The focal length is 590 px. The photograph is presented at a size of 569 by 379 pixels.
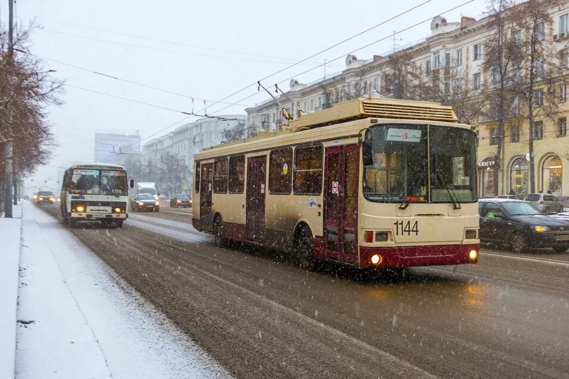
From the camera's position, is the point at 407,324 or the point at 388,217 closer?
the point at 407,324

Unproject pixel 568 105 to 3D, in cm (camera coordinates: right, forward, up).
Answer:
(2307, 4681, 680)

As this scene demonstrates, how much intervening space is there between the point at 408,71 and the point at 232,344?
141 ft

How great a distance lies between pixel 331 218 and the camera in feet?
34.4

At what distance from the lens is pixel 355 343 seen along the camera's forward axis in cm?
592

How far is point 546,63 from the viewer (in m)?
39.4

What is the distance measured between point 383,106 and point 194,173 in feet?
33.6

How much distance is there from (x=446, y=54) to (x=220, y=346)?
55.6 m

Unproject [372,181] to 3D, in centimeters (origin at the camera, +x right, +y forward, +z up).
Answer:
(145, 954, 13)

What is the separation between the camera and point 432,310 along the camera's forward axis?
7511mm

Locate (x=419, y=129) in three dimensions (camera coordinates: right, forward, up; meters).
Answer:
(2.27, 9.76, 1.02)

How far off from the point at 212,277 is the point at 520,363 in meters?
6.22

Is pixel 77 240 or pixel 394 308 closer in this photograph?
pixel 394 308

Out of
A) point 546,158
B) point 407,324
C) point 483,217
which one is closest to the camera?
point 407,324

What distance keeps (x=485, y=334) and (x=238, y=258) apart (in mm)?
7894

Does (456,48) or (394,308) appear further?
(456,48)

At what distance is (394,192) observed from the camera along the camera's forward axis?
952 centimetres

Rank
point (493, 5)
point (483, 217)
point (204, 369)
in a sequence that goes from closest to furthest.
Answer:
point (204, 369) → point (483, 217) → point (493, 5)

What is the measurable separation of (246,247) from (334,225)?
6781mm

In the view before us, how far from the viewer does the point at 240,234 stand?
48.8ft

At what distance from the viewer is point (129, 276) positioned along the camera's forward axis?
10627 mm

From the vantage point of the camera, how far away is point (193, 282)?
9817 millimetres

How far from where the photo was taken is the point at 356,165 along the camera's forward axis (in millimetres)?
9804
